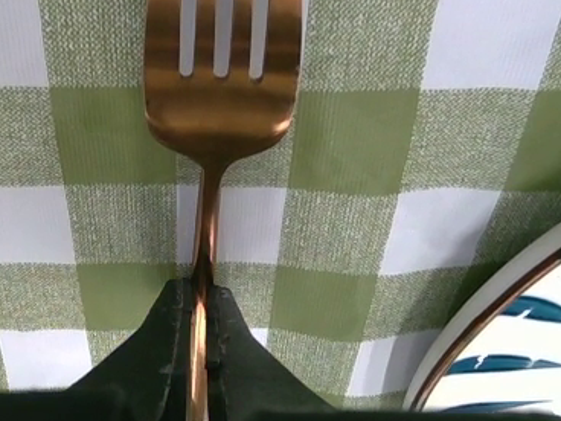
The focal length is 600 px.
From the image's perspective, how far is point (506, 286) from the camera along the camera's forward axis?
5.52 inches

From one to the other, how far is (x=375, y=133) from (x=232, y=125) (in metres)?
0.033

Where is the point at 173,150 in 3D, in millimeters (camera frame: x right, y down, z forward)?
(-22, -12, 119)

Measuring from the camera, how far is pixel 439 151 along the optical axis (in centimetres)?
13.5

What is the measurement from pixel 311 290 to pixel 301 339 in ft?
0.061

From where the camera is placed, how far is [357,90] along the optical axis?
0.408 ft

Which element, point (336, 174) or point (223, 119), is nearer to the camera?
point (223, 119)

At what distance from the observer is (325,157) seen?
132 mm

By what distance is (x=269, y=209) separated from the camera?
0.139 meters

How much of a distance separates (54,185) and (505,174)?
0.102 metres

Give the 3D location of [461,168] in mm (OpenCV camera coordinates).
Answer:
(40, -9, 138)

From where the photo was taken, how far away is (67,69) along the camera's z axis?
0.114m

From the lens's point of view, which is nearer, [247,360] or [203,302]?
[247,360]

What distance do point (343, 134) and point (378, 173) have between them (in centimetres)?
1.3

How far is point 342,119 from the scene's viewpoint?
0.128 metres

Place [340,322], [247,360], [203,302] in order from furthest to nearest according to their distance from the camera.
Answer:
[340,322] → [203,302] → [247,360]

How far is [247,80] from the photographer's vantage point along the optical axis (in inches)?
4.40

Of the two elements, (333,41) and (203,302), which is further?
(203,302)

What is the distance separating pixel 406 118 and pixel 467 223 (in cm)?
3.4

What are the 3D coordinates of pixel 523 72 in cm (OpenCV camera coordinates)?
(4.9, -2.8, 12.7)

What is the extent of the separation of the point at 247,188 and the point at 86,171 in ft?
0.119

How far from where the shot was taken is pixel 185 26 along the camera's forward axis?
0.110 m

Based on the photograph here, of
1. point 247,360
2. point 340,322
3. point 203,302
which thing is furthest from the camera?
point 340,322
